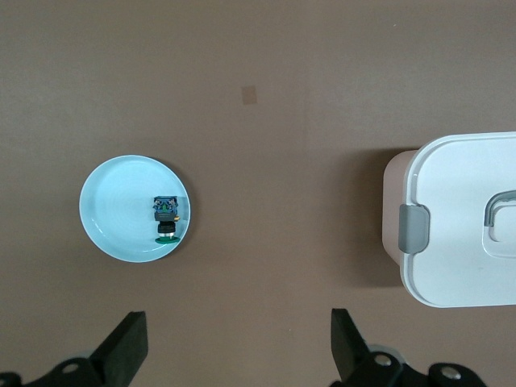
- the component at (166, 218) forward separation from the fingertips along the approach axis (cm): 35.1
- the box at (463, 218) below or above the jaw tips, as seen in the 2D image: above
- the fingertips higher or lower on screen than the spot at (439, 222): lower
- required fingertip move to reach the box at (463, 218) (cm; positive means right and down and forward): 27.2, -1.3, 24.0
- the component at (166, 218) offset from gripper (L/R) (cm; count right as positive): -14.5
